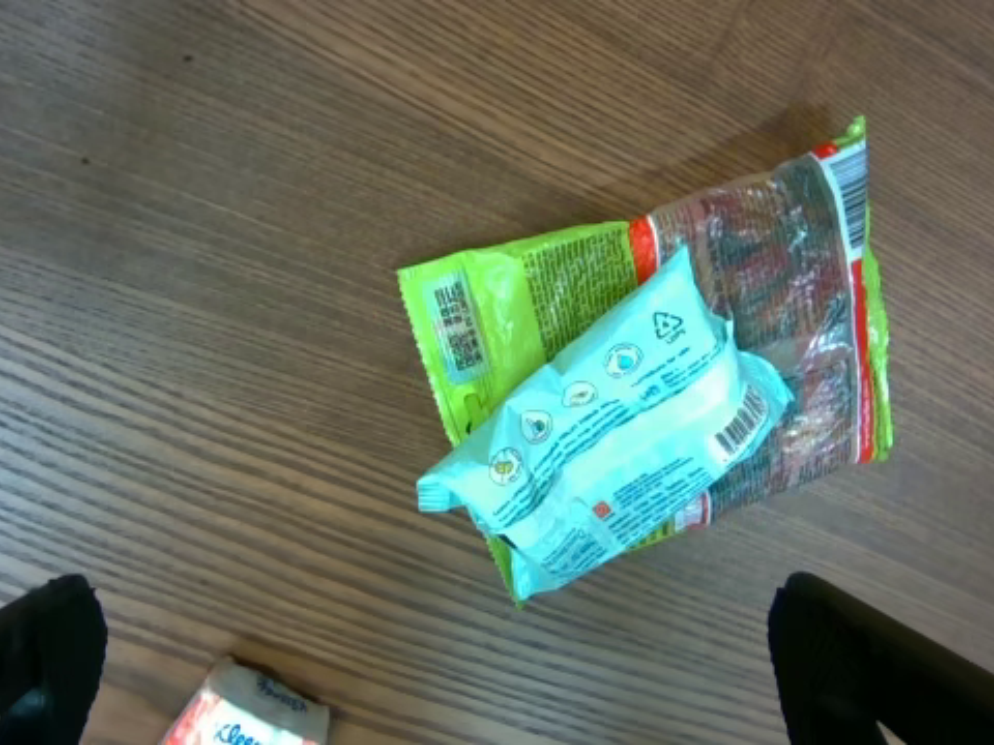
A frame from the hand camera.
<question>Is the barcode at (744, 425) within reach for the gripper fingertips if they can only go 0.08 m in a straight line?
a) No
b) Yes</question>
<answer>a</answer>
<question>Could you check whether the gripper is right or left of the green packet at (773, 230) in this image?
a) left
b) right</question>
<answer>a</answer>
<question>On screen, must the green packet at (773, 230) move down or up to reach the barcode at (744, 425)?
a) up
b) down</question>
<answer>b</answer>
